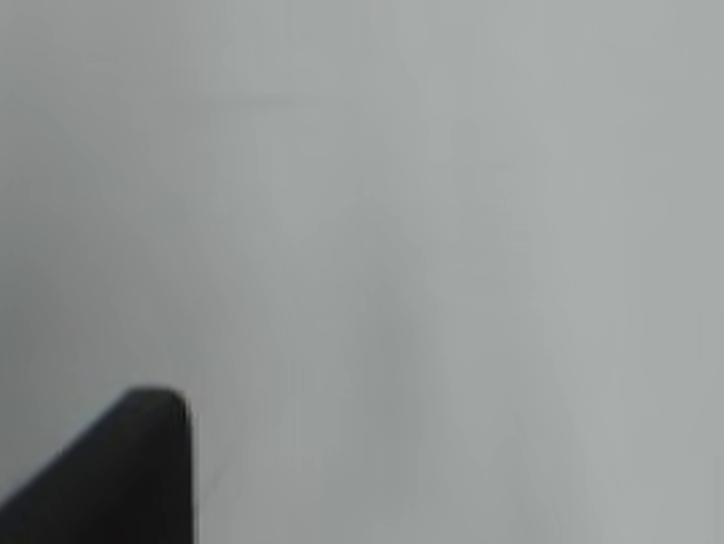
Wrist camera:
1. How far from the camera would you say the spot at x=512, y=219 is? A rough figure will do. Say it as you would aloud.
Thirteen inches
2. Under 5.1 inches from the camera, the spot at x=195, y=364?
No
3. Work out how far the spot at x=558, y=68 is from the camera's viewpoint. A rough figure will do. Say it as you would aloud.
Thirteen inches
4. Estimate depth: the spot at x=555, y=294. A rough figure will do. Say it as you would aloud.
Thirteen inches
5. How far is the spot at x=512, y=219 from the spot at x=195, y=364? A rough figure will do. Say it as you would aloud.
Three inches
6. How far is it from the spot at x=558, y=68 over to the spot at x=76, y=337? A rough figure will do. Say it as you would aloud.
Five inches
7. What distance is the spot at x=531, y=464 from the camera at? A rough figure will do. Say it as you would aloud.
Twelve inches
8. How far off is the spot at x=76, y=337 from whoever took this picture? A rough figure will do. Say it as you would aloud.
Thirteen inches
